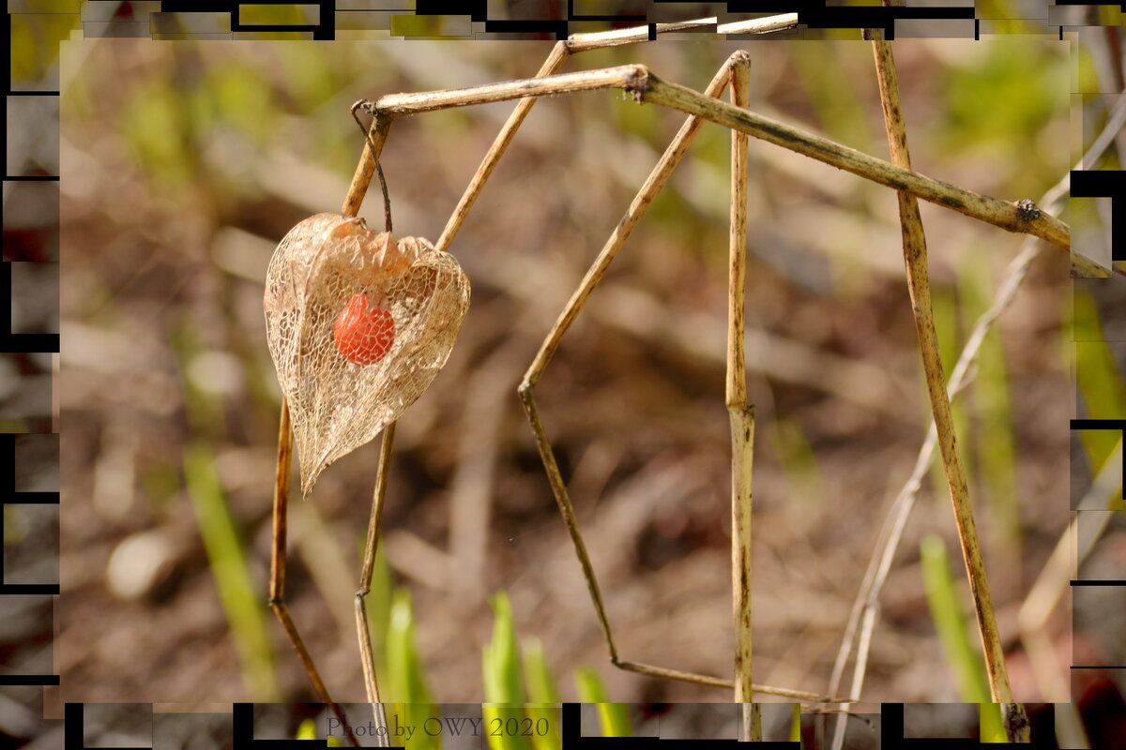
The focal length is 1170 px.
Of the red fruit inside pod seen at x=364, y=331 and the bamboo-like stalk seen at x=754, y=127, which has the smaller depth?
Should be the bamboo-like stalk.
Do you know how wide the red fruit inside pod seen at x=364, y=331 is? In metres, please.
0.012 metres wide.
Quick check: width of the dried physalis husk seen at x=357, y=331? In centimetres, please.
The dried physalis husk seen at x=357, y=331: about 3.7 centimetres.
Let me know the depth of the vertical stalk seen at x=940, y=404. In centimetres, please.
I'd estimate 20.8 centimetres.
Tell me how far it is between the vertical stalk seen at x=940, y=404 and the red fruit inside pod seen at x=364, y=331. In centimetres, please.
I get 11.0 centimetres.
